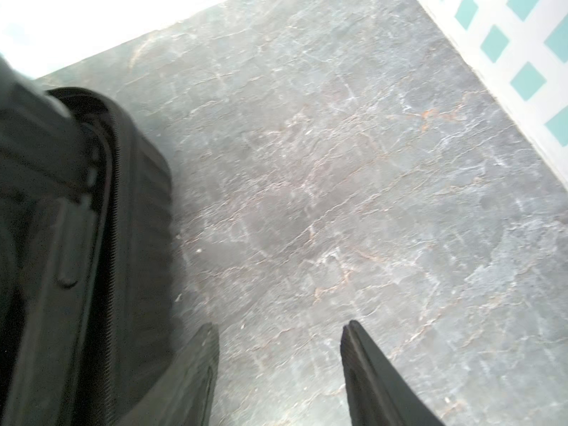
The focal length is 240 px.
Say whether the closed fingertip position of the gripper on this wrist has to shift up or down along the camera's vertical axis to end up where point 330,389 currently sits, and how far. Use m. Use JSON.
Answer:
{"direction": "down", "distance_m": 0.088}

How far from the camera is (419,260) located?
224mm

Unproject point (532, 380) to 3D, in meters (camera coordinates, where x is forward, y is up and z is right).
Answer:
(0.187, -0.119, 0.189)

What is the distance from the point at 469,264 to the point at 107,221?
11.82 inches

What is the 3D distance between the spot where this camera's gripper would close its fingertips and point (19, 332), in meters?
0.13

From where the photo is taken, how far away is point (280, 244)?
247mm

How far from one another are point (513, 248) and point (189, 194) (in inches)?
12.91

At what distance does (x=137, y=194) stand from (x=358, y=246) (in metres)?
0.20

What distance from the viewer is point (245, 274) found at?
0.796 ft

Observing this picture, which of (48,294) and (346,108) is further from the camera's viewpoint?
(346,108)

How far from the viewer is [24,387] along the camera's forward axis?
108mm

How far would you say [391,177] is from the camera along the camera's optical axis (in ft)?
0.83

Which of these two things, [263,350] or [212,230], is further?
[212,230]

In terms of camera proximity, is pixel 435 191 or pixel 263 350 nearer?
pixel 263 350

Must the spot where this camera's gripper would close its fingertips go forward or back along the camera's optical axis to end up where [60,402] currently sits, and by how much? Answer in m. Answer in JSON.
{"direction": "forward", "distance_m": 0.024}

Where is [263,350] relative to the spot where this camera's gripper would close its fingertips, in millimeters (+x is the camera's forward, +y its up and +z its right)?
(123, -68, -18)

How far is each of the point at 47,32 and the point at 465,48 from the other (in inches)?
25.09

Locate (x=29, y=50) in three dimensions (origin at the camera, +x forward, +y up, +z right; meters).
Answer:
(0.392, 0.258, -0.433)

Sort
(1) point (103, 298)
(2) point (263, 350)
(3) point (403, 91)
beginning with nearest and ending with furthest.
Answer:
(1) point (103, 298)
(2) point (263, 350)
(3) point (403, 91)

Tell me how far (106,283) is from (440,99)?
0.36 m

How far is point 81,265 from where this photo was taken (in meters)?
0.14

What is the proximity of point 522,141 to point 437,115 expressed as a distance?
0.267 ft

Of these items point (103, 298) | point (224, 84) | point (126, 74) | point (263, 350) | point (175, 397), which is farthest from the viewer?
point (126, 74)

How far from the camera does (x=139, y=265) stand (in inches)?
7.22

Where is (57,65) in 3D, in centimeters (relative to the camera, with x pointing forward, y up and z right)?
(41.9, 24.9, -41.2)

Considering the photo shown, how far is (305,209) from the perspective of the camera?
0.26 m

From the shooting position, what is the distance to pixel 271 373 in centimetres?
21.3
